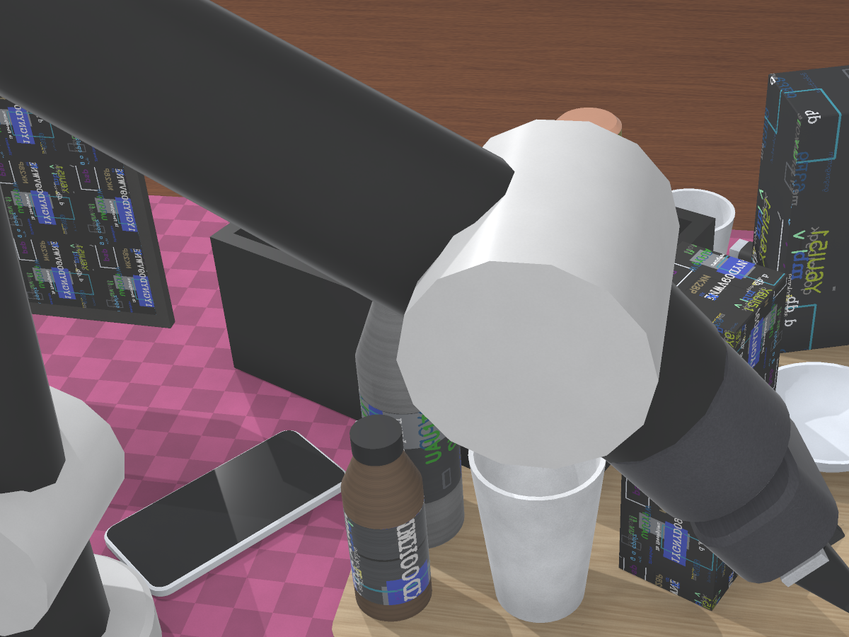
Figure out whether the phone at [224, 512] or the bottle at [385, 522] is nearer the camera. -> the bottle
What is the distance between the camera and the cup at [538, 533]? -> 0.765 m
Which of pixel [572, 519] or pixel [751, 196] is the shorter distance from the camera? -> pixel [572, 519]
From the camera's point of view, is pixel [520, 386] more than 0.7 m away? (yes/no) -> no
Any idea how far pixel [520, 386] is from the phone at [224, 512]? -> 0.463 m
